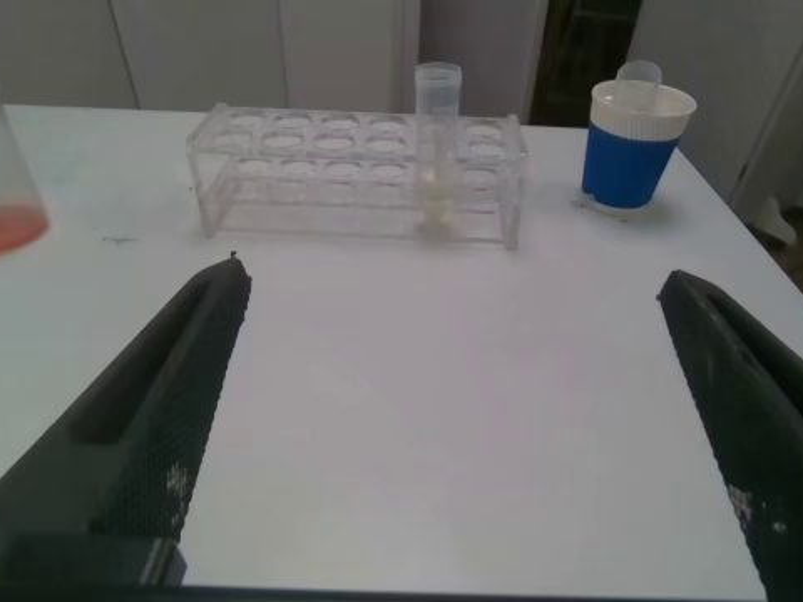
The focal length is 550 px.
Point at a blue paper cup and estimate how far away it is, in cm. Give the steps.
Pixel: (634, 134)
Opposite edges: (588, 141), (671, 151)
Size in pixels = sqrt((671 - 588)^2 + (151 - 141)^2) = 84 px
Physical size ≈ 6.3 cm
Depth = focal length * physical size / size in pixels = 550 * 6.3 / 84 = 41.2 cm
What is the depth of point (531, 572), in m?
0.229
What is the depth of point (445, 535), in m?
0.240
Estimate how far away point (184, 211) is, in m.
0.444
